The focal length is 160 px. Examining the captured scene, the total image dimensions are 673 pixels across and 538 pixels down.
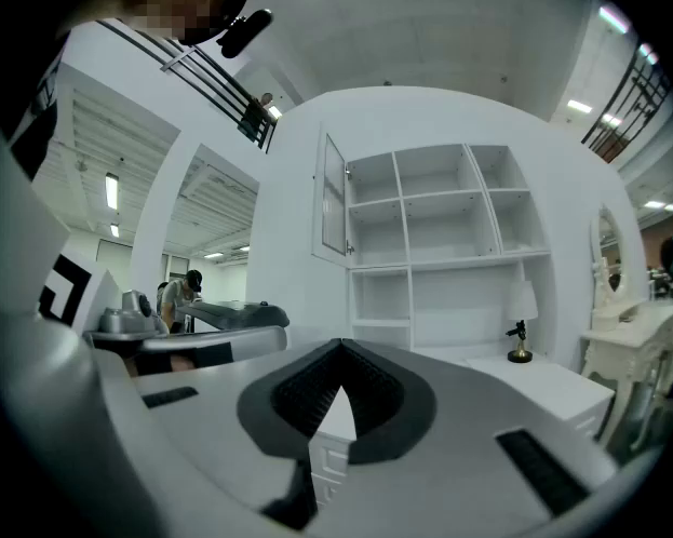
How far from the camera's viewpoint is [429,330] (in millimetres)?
809

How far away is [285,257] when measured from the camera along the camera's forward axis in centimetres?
130.2

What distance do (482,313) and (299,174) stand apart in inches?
70.17

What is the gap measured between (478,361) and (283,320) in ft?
3.575

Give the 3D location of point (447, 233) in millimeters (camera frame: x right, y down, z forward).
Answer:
(647, -200, 825)

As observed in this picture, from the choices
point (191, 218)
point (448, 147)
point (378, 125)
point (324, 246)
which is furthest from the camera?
point (191, 218)

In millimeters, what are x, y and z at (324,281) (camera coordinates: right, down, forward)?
(-82, 85, 1116)

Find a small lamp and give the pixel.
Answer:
(519, 330)

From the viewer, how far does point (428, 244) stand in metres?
0.867

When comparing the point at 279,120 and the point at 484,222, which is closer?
the point at 484,222

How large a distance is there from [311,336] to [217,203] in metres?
2.849

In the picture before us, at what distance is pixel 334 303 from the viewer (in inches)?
41.76

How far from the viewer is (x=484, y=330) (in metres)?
0.684

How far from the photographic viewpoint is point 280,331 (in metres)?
0.120

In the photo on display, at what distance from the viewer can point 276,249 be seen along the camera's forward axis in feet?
4.484

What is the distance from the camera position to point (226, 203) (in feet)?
8.097

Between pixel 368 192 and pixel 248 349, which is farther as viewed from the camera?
pixel 368 192

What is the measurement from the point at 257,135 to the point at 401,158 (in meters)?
2.295
